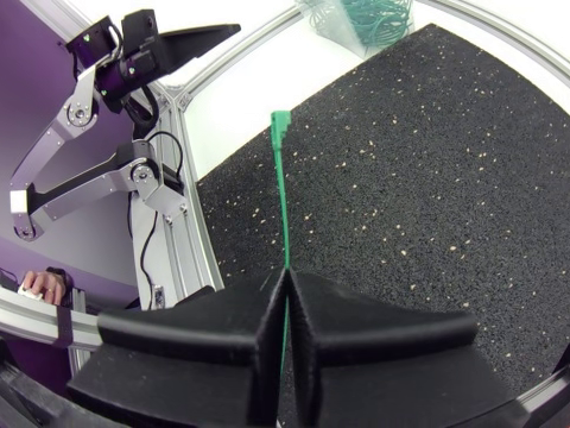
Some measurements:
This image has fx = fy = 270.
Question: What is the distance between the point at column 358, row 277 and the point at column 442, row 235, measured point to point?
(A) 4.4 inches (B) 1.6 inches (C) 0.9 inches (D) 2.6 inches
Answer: A

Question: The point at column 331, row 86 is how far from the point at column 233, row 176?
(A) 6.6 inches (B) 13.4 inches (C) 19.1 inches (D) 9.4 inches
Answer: D

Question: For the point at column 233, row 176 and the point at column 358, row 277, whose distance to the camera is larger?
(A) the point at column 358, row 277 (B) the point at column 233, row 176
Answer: B

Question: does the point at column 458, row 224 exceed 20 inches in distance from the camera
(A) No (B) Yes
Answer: A

